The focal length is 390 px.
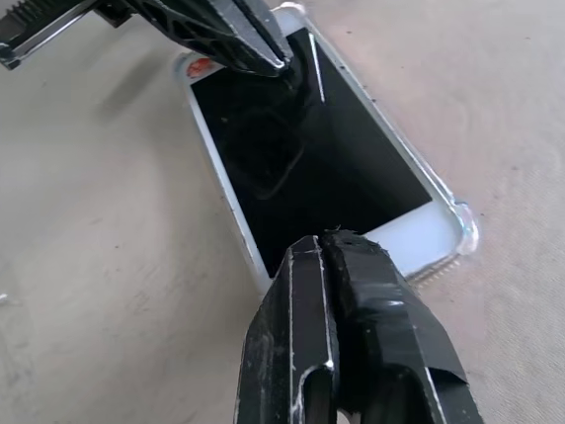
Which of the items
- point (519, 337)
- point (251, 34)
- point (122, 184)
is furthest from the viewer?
point (122, 184)

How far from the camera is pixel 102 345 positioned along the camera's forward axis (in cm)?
12.5

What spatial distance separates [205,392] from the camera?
11.0cm

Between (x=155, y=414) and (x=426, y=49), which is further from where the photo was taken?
(x=426, y=49)

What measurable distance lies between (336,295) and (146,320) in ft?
0.259

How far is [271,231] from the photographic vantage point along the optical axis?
116 mm

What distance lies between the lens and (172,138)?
0.493 feet

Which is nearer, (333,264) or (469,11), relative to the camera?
(333,264)

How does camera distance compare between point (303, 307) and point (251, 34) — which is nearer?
point (303, 307)

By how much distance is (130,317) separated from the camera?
0.413 ft

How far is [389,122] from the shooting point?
12.4cm

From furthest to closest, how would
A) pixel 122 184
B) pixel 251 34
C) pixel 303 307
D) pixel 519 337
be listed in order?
pixel 122 184 → pixel 251 34 → pixel 519 337 → pixel 303 307

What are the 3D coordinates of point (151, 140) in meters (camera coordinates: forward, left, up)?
(0.153, 0.051, 0.028)

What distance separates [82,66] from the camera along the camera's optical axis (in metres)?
0.180

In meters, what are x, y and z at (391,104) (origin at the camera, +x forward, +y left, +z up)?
(0.130, -0.036, 0.036)

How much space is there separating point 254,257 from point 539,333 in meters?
0.077

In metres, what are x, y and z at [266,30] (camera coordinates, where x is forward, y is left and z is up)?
(0.128, 0.005, 0.060)

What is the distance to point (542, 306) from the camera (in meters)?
0.096

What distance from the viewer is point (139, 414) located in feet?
0.370

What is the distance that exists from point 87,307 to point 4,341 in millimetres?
34

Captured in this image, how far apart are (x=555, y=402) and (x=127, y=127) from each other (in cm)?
16.4

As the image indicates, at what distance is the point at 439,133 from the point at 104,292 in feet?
0.399

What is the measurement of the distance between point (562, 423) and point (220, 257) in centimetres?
9.8
